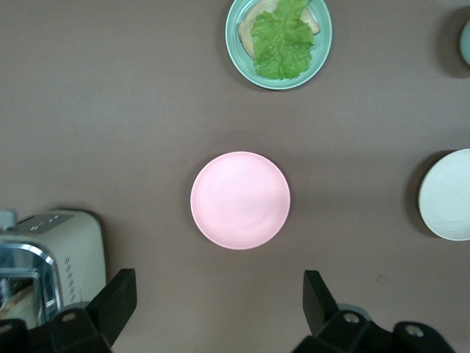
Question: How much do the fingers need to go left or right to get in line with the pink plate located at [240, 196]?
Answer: right 0.6 inches

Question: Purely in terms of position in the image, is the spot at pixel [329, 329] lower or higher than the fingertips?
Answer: lower

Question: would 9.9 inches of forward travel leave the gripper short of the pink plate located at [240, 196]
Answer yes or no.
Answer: yes

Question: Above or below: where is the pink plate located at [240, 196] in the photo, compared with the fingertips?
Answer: above

